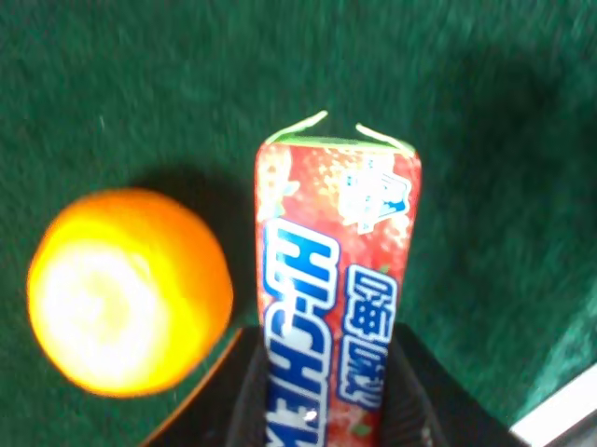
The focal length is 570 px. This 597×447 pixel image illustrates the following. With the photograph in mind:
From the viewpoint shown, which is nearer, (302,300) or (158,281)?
(302,300)

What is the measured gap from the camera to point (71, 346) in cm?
20.0

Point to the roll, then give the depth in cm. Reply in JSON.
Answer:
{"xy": [336, 270], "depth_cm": 10.1}

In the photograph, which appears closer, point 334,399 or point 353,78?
point 334,399

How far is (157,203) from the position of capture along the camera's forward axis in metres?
0.202

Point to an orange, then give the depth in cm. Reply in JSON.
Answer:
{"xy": [126, 289], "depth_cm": 19.1}

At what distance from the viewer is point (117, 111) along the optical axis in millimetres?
242

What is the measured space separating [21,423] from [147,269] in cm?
14.8

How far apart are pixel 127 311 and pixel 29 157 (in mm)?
102

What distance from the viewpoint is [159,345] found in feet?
0.648

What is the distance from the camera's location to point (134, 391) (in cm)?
20.5

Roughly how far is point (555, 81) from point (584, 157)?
0.104 ft

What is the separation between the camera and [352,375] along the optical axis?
0.344 feet

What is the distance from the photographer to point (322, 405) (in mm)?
106

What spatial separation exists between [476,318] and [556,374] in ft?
0.132

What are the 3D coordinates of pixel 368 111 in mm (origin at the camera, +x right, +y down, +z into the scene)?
(29, -44, 229)

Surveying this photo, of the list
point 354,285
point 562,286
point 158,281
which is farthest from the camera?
point 562,286

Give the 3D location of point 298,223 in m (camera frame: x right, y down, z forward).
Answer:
(0.000, 0.001, 0.100)

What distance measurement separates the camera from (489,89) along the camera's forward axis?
0.727 ft
